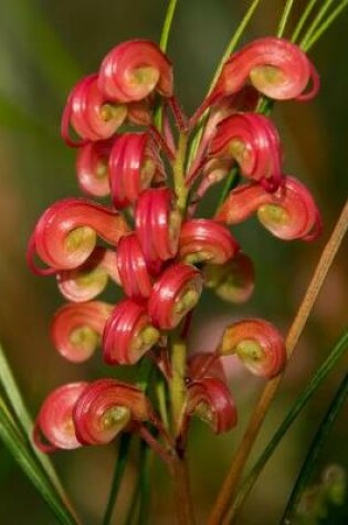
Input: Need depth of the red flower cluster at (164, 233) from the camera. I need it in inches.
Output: ~7.2 in
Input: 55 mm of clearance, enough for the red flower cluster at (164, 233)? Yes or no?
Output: yes
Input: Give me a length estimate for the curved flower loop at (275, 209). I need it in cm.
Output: ~1.1 cm
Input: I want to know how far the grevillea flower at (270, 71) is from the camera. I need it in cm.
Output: ~19.3 cm
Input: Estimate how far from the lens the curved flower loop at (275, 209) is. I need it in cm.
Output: ~19.7 cm
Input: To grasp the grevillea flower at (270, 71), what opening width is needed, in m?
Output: ~0.007 m
